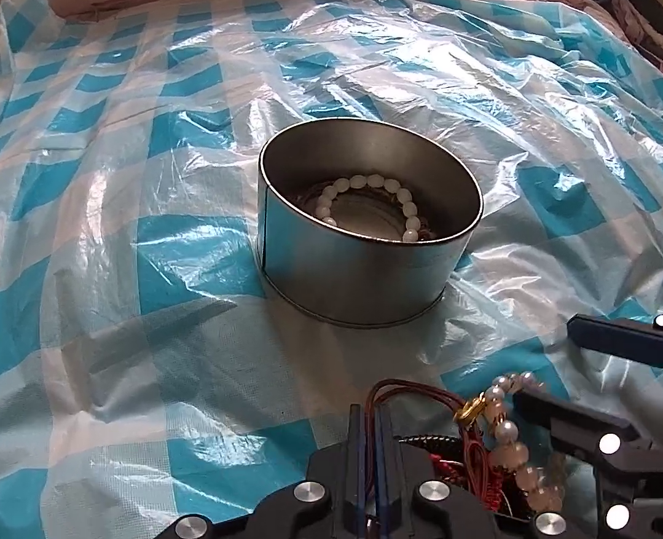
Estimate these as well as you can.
Operator: Estimate, in the real 3D scene, the distance from point (x=123, y=206) to point (x=179, y=142).
Robot: 6.2 centimeters
Operator: Please tell me the depth of point (x=109, y=520) as seen from the camera.
Robot: 8.5 centimeters
Operator: Using depth, how far is point (x=109, y=520) from point (x=586, y=318)?
Robot: 20.8 centimeters
